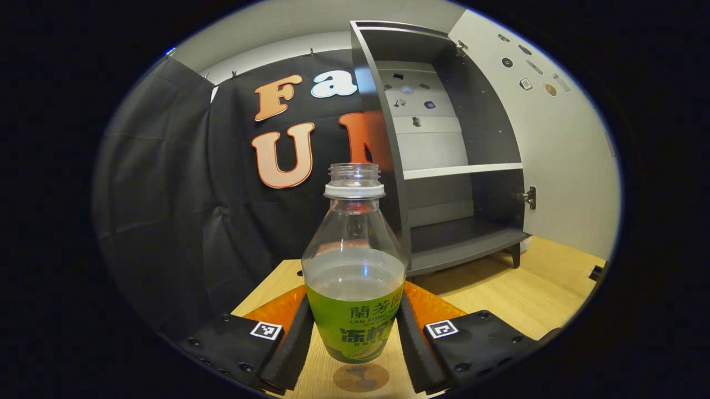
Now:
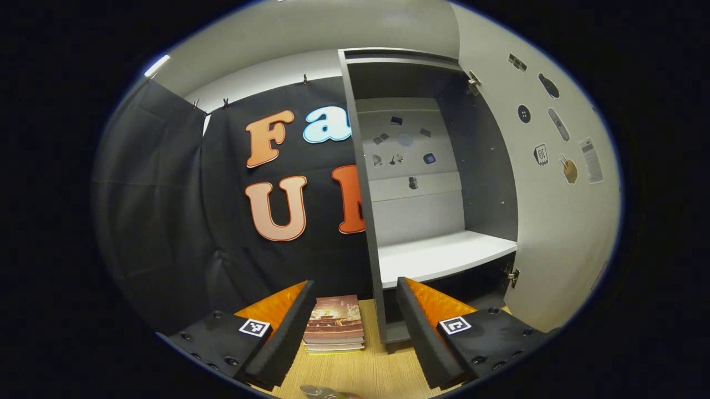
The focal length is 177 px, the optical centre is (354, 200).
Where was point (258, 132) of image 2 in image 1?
[267, 92]
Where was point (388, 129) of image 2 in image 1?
[391, 82]
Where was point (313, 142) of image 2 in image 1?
[321, 97]
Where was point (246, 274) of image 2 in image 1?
[246, 230]
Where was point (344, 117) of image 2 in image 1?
[350, 77]
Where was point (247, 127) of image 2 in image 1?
[256, 90]
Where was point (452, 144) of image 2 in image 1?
[449, 96]
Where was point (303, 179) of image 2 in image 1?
[311, 125]
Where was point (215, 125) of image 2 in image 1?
[223, 92]
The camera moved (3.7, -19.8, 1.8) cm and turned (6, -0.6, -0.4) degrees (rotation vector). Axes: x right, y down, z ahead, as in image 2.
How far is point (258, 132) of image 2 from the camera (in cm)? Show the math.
Same point in image 1: (267, 92)
Lens distortion: too large to triangulate
Estimated depth ≈ 77.9 cm
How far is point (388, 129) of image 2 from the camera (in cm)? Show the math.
Same point in image 1: (391, 82)
Lens distortion: too large to triangulate
Estimated depth ≈ 60.8 cm
